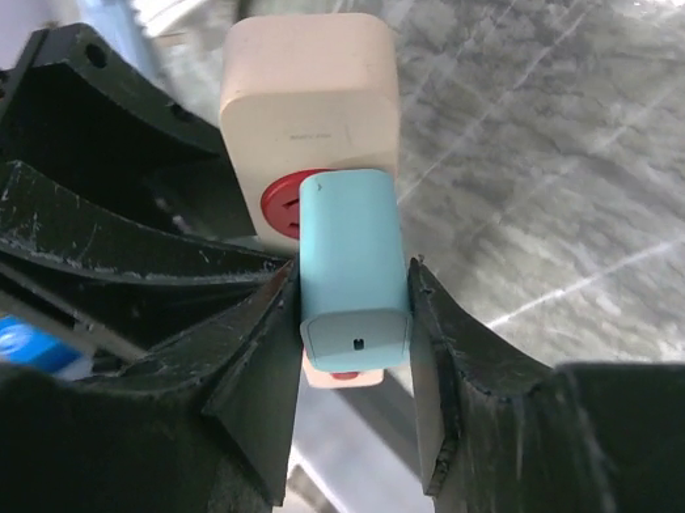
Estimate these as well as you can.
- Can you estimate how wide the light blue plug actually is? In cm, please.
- 2.7 centimeters.
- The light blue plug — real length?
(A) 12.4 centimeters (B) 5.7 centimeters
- B
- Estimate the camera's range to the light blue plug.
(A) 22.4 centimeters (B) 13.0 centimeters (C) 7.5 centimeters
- B
